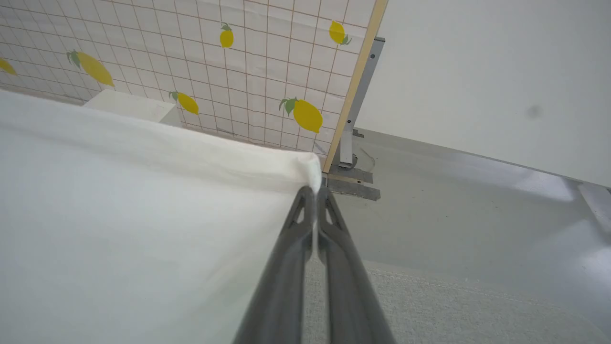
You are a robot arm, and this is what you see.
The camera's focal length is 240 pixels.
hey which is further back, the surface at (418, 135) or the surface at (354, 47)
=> surface at (418, 135)
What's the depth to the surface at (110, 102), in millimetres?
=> 639
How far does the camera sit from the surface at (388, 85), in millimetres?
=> 681
